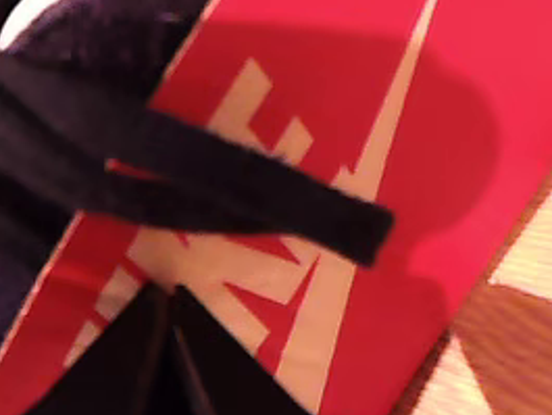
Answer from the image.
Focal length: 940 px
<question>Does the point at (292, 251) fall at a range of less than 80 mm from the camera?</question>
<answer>No</answer>
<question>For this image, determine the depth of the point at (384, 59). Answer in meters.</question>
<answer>It's about 0.136 m away.</answer>
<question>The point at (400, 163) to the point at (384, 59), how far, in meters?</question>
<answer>Estimated: 0.020 m.</answer>
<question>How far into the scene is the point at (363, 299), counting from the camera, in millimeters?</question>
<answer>Close to 161 mm.</answer>
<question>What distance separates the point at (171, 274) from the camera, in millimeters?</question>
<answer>About 132 mm from the camera.</answer>
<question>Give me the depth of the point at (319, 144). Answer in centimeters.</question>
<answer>The depth is 13.7 cm.</answer>
